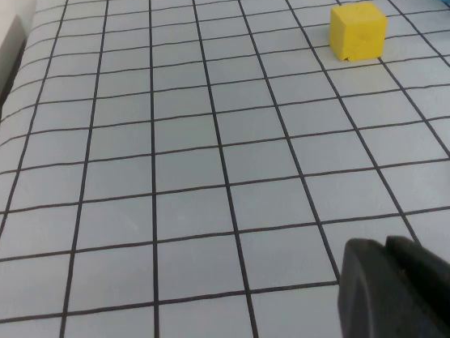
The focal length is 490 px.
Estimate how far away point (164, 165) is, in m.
0.361
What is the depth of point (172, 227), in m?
0.315
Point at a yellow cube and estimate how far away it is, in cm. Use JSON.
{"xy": [358, 30], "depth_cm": 42.4}
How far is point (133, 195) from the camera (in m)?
0.340
